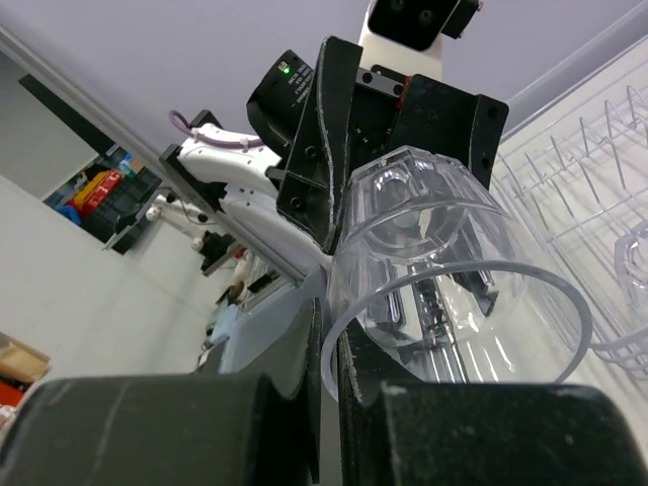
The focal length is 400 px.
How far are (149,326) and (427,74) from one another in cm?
290.0

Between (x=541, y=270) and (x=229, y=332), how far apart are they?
99.3 centimetres

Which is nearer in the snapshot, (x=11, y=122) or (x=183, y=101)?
(x=183, y=101)

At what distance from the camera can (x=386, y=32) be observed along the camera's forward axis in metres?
0.236

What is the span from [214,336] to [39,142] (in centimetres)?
281.1

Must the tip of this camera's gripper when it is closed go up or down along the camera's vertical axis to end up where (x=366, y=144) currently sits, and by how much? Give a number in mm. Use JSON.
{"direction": "up", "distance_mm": 80}

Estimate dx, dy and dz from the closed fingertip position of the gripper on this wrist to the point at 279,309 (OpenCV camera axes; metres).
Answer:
(-0.119, 0.120, 0.768)

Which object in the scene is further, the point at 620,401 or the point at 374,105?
the point at 620,401

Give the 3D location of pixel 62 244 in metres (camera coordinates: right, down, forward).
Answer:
(-1.794, -0.032, 2.618)

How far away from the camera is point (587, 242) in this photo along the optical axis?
1.544 ft

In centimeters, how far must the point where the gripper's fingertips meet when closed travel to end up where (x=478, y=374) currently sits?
6.3

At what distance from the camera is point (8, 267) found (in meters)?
2.273

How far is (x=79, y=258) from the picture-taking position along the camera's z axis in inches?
104.44

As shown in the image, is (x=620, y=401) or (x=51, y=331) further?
(x=51, y=331)

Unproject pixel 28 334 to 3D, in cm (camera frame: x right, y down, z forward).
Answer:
(-165.5, 46.6, 214.6)

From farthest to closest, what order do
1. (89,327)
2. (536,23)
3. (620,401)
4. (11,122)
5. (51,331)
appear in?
(11,122)
(89,327)
(51,331)
(536,23)
(620,401)

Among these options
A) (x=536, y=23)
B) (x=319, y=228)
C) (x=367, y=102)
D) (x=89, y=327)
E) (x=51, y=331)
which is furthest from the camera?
(x=89, y=327)

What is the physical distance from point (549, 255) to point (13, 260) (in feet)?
9.260

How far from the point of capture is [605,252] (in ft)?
1.468

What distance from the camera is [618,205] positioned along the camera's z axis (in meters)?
0.473

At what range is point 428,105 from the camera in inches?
9.12

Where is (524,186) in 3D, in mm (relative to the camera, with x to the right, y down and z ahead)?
(295, -96, 606)

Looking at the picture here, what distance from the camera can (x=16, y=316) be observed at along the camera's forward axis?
7.078 feet

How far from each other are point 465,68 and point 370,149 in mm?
546

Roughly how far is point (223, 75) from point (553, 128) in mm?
560

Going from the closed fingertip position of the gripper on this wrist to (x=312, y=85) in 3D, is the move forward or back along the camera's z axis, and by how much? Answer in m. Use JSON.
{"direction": "forward", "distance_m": 0.061}

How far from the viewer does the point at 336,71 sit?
0.676 ft
